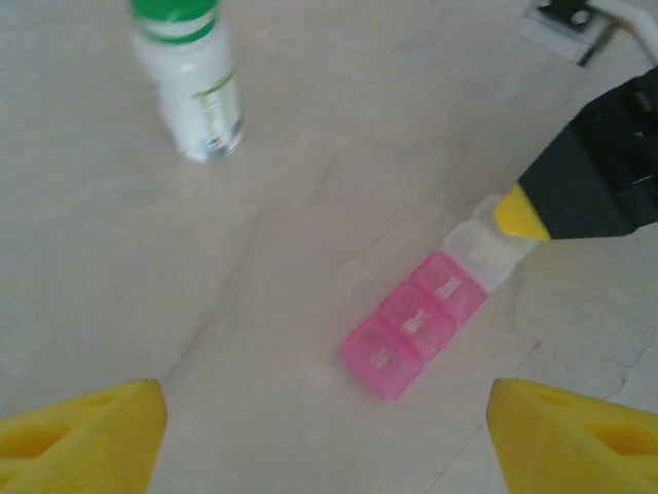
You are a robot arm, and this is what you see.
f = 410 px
The Euclidean distance from the gripper fingertips to the bottle at [181, 43] is 0.18 m.
